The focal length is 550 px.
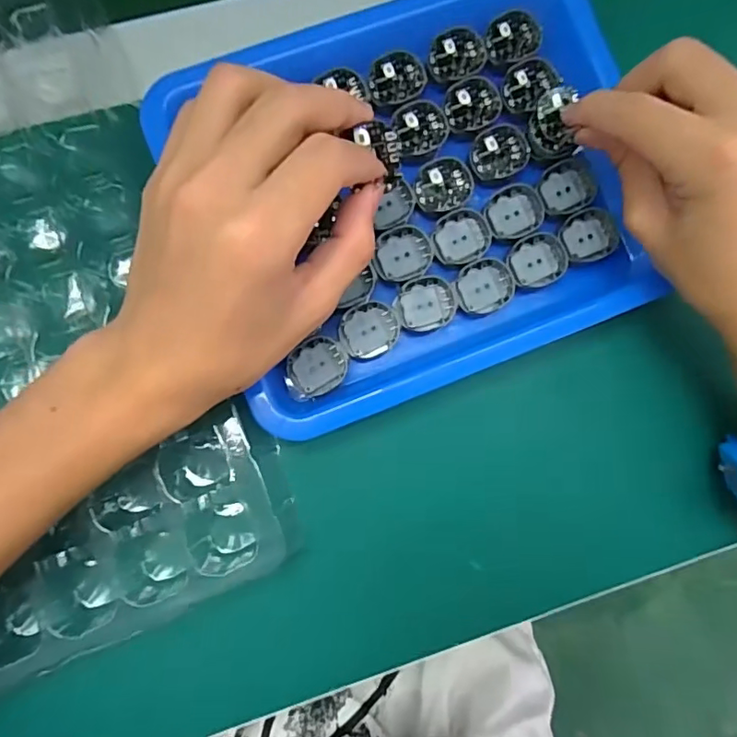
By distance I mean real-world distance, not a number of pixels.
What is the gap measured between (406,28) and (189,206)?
16.4 cm

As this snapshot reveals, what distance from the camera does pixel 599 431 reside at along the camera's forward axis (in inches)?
11.36

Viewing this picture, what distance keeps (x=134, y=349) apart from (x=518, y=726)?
33.3 cm

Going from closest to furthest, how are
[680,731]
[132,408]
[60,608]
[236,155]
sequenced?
[236,155]
[132,408]
[60,608]
[680,731]

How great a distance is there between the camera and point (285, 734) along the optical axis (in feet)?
1.11

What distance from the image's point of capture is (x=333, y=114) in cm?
19.3

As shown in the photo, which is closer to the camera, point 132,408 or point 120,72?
point 132,408

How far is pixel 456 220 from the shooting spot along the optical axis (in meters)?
0.27

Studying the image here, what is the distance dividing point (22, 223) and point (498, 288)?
0.23 meters

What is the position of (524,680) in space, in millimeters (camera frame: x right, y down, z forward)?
(102, 204, 360)

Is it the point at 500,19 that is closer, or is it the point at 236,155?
the point at 236,155

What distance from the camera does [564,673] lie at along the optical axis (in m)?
1.03

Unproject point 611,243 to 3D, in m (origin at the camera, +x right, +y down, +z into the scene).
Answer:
(0.120, -0.062, 0.271)

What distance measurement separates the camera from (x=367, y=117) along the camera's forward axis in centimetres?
20.9

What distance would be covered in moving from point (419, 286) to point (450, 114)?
0.09m

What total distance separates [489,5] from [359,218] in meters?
0.15

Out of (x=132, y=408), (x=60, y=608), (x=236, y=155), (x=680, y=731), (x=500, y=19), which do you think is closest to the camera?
(x=236, y=155)

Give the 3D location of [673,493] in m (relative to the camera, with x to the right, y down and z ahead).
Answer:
(0.154, 0.063, 0.278)

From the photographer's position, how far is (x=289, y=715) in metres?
0.34

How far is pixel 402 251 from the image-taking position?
10.44 inches

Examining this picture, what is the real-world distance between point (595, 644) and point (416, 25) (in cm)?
107.6

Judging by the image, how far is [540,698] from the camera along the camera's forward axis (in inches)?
14.47
